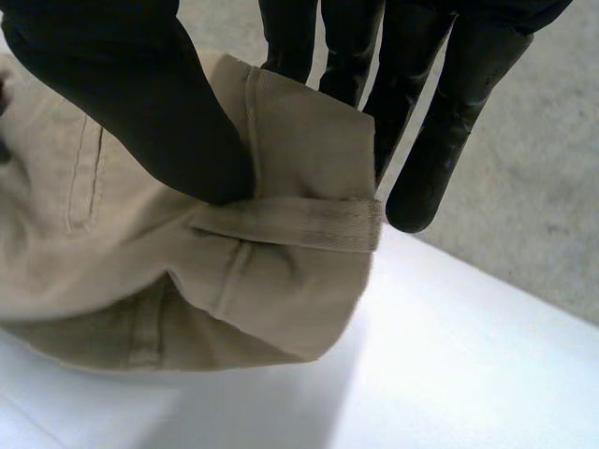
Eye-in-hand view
Query: Which is nearer to the camera, would you say: the point at (565, 18) or the point at (229, 22)?
Result: the point at (565, 18)
Query: Give an estimate of the distance between the point at (508, 158) and the point at (229, 22). A rough figure will do.
Result: about 52 centimeters
Query: Guess how far the point at (469, 144) is from the lens. A rough figure will do.
Result: about 56 centimeters
Query: Depth estimate for the point at (528, 166), please. A rough figure will do.
Result: about 54 centimeters
Query: Does the point at (508, 158) fall at a range of less than 20 centimeters from the camera? Reply YES or NO.
Result: NO
Query: What's the distance to the point at (580, 267) from the camera position? A rough figure will do.
Result: about 55 centimeters
